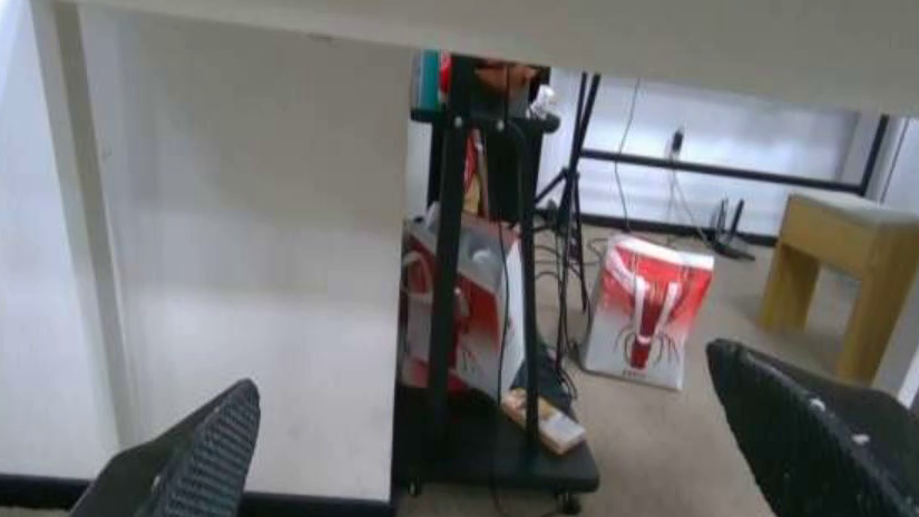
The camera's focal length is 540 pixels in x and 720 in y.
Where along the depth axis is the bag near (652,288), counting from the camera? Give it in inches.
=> 58.6 in.
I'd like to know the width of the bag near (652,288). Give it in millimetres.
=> 276 mm.
